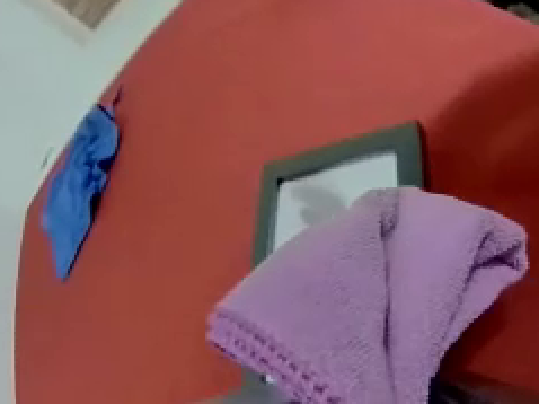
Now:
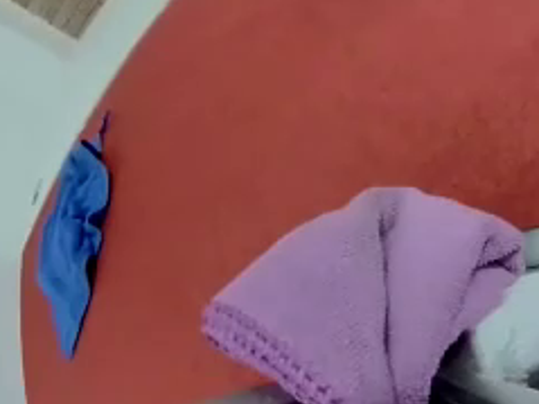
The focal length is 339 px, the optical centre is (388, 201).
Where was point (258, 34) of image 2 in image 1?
[246, 29]
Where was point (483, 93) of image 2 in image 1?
[379, 63]
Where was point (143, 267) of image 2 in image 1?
[136, 197]
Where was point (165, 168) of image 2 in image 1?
[164, 125]
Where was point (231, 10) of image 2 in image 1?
[229, 11]
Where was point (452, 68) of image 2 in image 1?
[364, 48]
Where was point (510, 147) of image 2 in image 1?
[388, 94]
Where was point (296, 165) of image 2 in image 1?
[256, 115]
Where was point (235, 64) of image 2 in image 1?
[226, 50]
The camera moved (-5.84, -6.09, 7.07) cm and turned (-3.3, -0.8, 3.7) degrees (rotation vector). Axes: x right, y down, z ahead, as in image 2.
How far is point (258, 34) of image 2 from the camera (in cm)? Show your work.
In image 1: (246, 29)
Lens distortion: too large to triangulate
Estimated depth ≈ 27.9 cm
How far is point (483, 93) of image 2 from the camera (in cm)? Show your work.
In image 1: (379, 63)
Lens distortion: too large to triangulate
Estimated depth ≈ 16.4 cm
